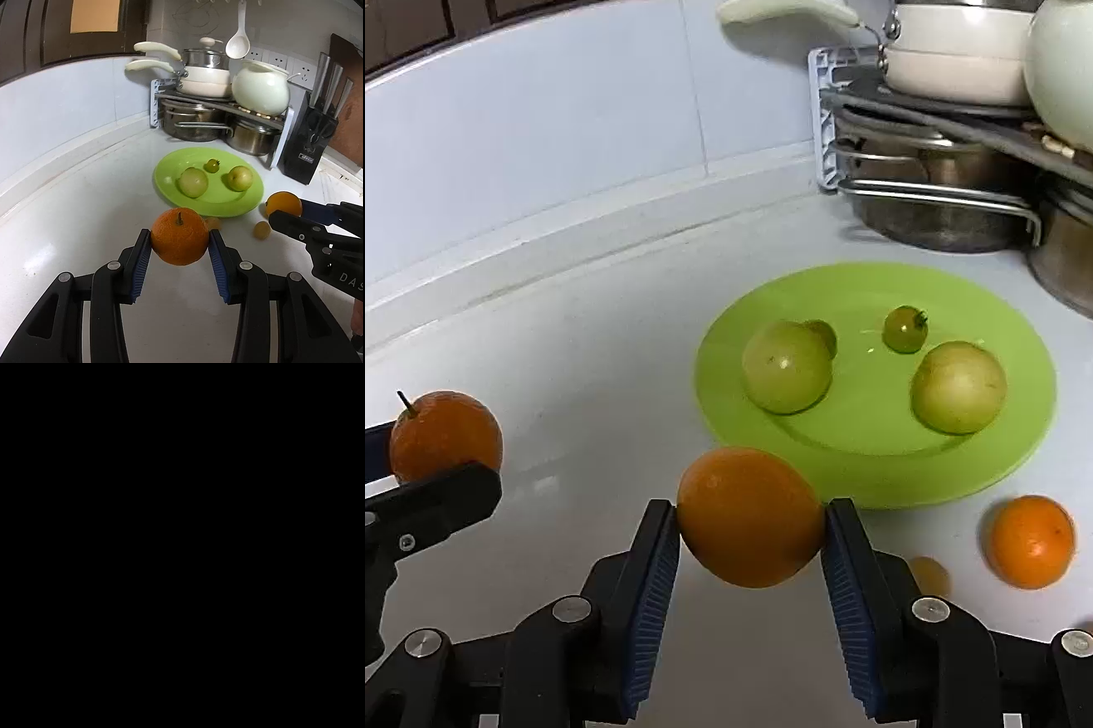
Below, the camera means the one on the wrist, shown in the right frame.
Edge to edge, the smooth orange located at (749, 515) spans 3.5 centimetres.
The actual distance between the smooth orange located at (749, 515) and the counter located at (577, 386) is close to 26.1 centimetres.
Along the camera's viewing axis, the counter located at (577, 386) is 33.9 centimetres out.
